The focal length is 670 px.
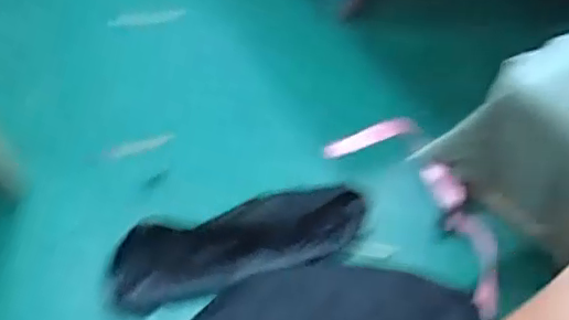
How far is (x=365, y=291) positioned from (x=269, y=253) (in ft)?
0.53

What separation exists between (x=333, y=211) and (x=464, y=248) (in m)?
0.22

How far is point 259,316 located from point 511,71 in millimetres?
512

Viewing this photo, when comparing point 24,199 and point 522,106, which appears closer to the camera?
point 522,106

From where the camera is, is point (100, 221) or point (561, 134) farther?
point (100, 221)

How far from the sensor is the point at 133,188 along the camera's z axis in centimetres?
125.7

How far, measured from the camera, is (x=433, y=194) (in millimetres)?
1113

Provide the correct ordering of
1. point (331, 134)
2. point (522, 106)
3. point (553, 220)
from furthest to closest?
point (331, 134) > point (553, 220) > point (522, 106)

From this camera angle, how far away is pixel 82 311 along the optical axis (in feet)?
4.04

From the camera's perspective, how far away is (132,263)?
3.337ft

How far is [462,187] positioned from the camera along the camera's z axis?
108.8 centimetres

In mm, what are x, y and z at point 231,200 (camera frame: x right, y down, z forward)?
(-193, 146, 2469)

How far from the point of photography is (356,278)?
41.78 inches

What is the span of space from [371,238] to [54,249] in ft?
1.86

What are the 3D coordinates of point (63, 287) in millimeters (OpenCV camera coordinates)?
(-392, 226, 1225)

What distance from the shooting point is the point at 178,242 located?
104.5 cm

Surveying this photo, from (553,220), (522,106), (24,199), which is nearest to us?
(522,106)

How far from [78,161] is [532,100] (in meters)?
0.79

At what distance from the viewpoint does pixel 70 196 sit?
1.22 m

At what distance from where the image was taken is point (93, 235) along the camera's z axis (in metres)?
1.24

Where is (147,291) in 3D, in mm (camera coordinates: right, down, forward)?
(-206, 198, 1033)

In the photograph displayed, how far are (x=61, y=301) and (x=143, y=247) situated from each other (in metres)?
0.30

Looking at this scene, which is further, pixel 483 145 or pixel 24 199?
pixel 24 199
